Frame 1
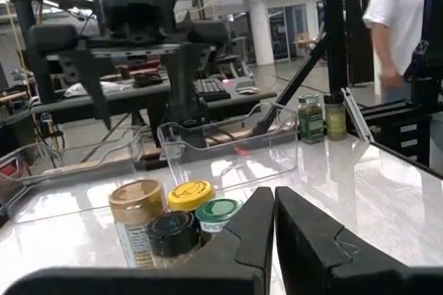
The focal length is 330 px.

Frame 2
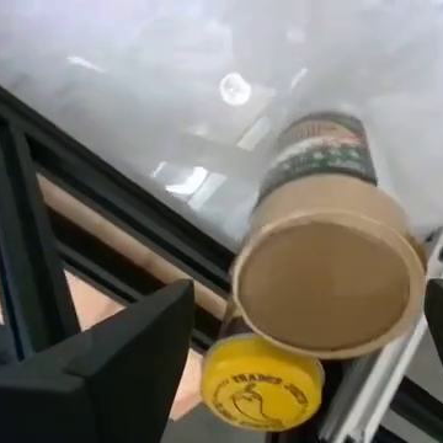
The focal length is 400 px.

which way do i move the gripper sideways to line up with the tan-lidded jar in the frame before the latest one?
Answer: Left
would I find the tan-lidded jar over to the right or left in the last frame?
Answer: Right
